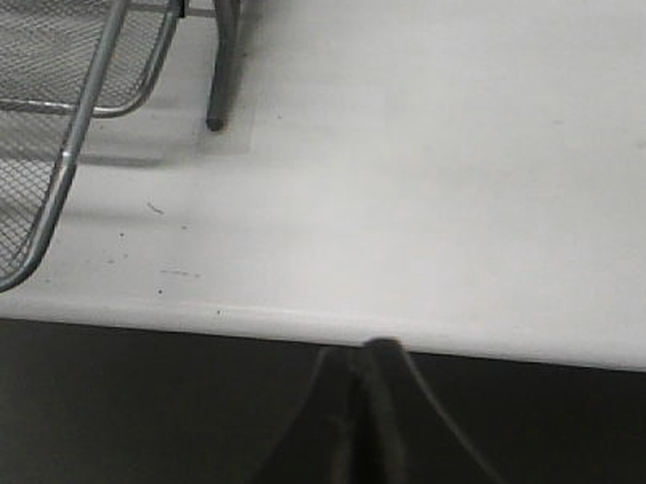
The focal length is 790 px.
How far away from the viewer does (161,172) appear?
438 mm

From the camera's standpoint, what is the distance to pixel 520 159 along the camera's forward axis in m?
0.43

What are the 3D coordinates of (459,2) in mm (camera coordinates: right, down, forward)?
(86, -151, 488)

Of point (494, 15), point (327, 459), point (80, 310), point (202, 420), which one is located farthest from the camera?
point (202, 420)

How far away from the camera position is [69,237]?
42.2 centimetres

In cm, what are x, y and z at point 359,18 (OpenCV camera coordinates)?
(2.3, -14.0, 48.5)

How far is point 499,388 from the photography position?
1.06m

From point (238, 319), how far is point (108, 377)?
791 mm

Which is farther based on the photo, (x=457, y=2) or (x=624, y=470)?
(x=624, y=470)

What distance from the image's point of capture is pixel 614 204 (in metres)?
0.41

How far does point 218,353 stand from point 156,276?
67.2cm

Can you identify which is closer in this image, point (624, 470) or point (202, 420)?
point (624, 470)

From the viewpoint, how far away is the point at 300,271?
406 mm

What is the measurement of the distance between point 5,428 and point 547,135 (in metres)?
0.96

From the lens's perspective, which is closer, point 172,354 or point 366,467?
point 366,467

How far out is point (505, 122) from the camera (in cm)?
44.2

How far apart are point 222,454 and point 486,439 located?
0.35 meters

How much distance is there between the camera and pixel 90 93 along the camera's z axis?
31.1 centimetres

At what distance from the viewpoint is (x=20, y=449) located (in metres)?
1.13

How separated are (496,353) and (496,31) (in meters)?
0.21

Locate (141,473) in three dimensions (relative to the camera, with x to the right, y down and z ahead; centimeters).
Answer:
(-24.1, 30.8, 109.6)

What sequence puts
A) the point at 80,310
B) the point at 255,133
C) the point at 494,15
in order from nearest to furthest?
the point at 80,310, the point at 255,133, the point at 494,15

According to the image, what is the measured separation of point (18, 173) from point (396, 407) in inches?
15.59
